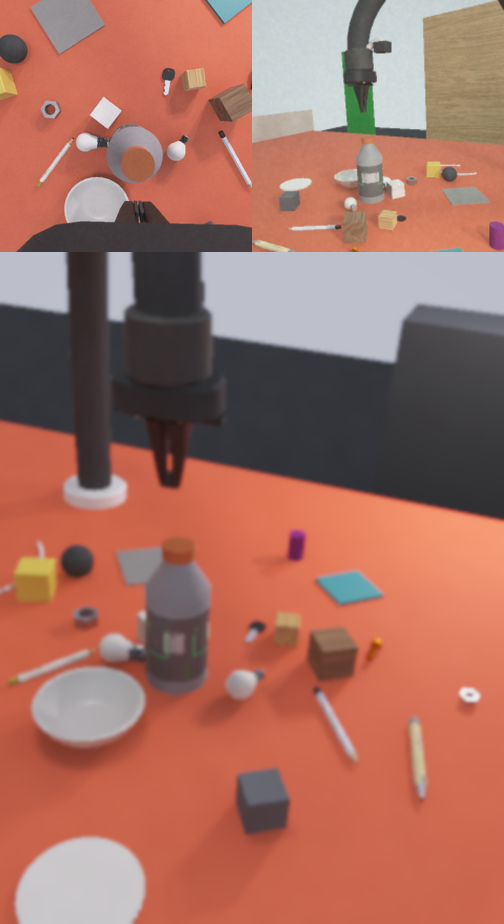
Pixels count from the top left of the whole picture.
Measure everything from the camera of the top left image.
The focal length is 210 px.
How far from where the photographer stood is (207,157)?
13.46 inches

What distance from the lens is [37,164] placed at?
33.5cm

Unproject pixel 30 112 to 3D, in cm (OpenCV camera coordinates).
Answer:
(-15.1, -2.1, 33.1)

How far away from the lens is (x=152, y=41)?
33.0 centimetres

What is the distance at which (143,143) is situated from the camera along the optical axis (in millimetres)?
210

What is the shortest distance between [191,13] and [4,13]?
0.291m

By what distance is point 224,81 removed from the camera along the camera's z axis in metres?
0.337

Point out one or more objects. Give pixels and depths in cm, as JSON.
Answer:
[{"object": "bulb", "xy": [91, 141], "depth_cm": 31.0}, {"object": "key", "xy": [168, 79], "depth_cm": 33.1}, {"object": "cube", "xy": [105, 112], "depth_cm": 30.1}, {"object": "nut", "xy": [45, 108], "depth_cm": 32.1}, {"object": "bottle", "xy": [134, 156], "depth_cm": 18.8}, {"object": "bowl", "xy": [94, 200], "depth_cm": 33.6}]

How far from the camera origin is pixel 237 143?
1.122 feet

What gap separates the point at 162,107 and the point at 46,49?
0.665ft

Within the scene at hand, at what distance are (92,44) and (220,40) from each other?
0.197 m

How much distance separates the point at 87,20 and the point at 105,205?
11.46 inches

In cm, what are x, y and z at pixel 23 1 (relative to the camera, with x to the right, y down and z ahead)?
(-16.1, -19.3, 32.2)

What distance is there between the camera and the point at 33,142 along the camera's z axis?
0.333 metres

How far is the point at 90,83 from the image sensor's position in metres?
0.331
